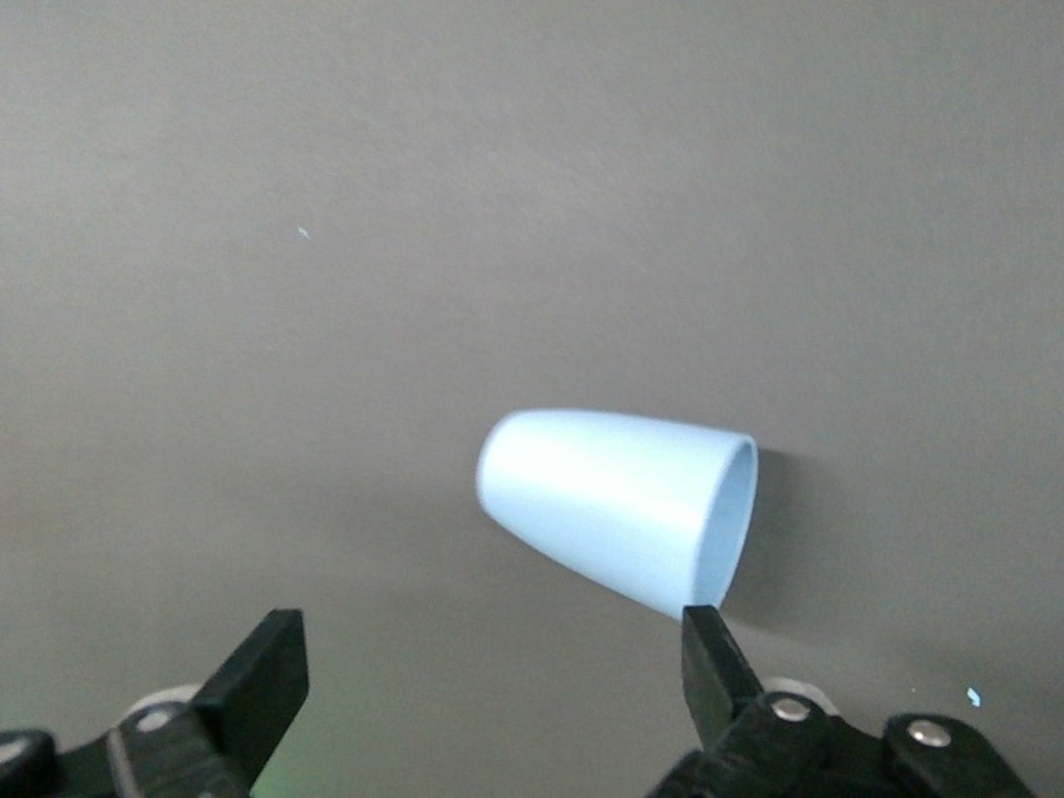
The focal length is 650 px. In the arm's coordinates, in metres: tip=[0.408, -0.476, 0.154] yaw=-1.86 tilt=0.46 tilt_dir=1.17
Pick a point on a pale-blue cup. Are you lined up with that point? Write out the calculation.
Pale-blue cup: pixel (637, 502)
Where the gripper would land: (612, 561)
Offset right in the picture ≈ 0.010 m
Offset up in the picture ≈ 0.023 m
Picture right, in the arm's axes = (cos(yaw), sin(yaw)) = (cos(-1.86), sin(-1.86)) = (-0.285, -0.958)
Picture up, in the arm's axes = (-sin(yaw), cos(yaw)) = (0.958, -0.285)
Move = offset right × picture right + offset up × picture up = 0.010 × (-0.285, -0.958) + 0.023 × (0.958, -0.285) = (0.019, -0.016) m
New position = tip + move = (0.408, -0.476) + (0.019, -0.016) = (0.427, -0.492) m
Length of the move = √(0.019² + (-0.016)²) = 0.025 m
Lined up (within 0.02 m)? 0.025 ≥ 0.02, so no
